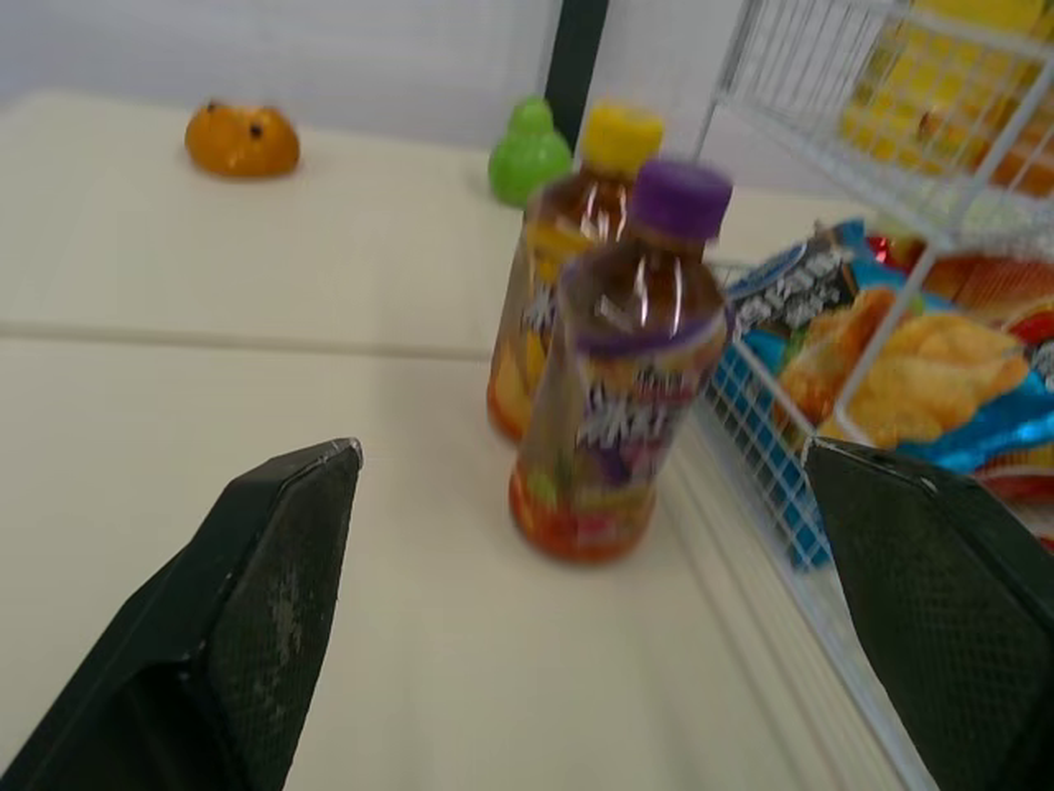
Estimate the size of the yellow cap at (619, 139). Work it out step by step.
True span ~ 2.8 cm
Edges: (585, 131), (657, 149)
Apparent span = sqrt((657 - 585)**2 + (149 - 131)**2) = 74 px
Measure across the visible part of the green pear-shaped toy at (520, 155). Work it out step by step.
True span ~ 7.0 cm
Edges: (489, 180), (554, 129)
Apparent span = sqrt((554 - 489)**2 + (180 - 129)**2) = 83 px
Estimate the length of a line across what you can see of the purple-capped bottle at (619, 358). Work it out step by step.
True span ~ 5.3 cm
Edges: (553, 342), (705, 380)
Apparent span = sqrt((705 - 553)**2 + (380 - 342)**2) = 157 px
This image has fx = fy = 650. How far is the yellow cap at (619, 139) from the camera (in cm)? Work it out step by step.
Depth = focal length * true span / apparent span = 650 * 2.8 / 74 = 24.6 cm
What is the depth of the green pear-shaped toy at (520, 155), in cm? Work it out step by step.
Depth = focal length * true span / apparent span = 650 * 7.0 / 83 = 54.8 cm
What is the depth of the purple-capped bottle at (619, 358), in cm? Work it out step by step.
Depth = focal length * true span / apparent span = 650 * 5.3 / 157 = 21.9 cm
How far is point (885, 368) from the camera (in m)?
0.275
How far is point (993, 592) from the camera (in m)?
0.064
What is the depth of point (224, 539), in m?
0.067
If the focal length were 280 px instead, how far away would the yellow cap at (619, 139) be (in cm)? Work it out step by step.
Depth = focal length * true span / apparent span = 280 * 2.8 / 74 = 10.6 cm
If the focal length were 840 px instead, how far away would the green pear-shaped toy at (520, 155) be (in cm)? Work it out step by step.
Depth = focal length * true span / apparent span = 840 * 7.0 / 83 = 70.8 cm
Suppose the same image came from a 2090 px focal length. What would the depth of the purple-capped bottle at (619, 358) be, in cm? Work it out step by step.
Depth = focal length * true span / apparent span = 2090 * 5.3 / 157 = 70.6 cm
